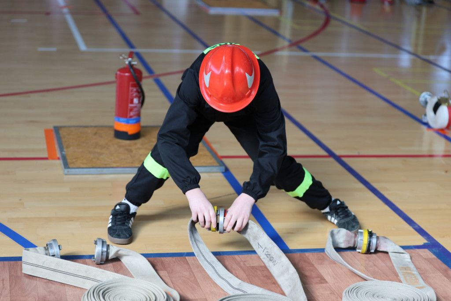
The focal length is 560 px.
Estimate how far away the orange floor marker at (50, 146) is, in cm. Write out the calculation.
Edges: (49, 128), (53, 159)
Actual span across the line of sight ≈ 25.8 cm
Apparent span = √((53 − 49)² + (159 − 128)²) = 31 px
Distance from the camera = focal length × actual span ÷ apparent span = 560 × 25.8 ÷ 31 = 466.1 cm
